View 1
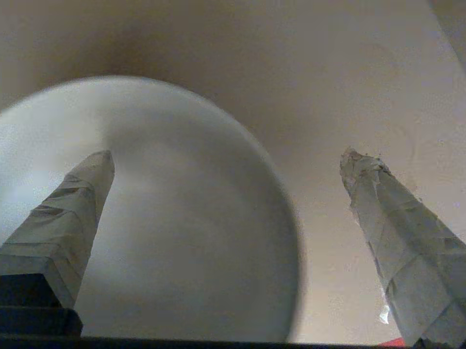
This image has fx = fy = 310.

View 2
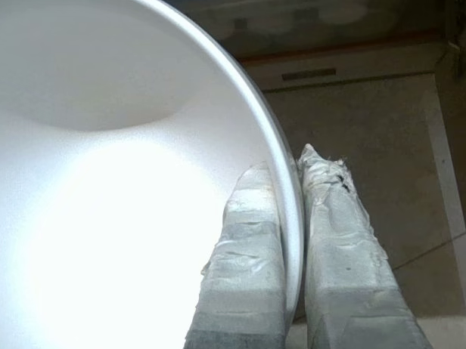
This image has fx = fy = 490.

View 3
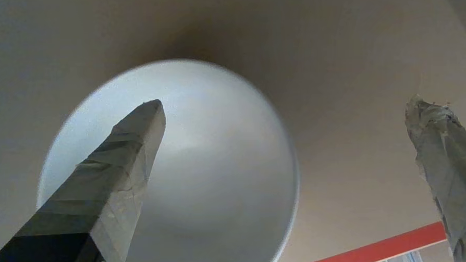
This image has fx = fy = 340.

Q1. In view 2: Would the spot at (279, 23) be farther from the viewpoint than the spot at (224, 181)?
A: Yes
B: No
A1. A

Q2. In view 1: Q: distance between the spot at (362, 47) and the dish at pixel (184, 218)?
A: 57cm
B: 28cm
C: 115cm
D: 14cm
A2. D

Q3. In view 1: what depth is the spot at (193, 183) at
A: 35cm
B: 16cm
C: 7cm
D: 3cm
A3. B

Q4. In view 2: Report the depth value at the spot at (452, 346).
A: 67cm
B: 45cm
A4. A

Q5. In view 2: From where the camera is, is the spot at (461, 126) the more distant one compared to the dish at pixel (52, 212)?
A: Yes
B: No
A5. A

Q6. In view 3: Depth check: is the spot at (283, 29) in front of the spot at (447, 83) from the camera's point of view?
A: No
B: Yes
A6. A

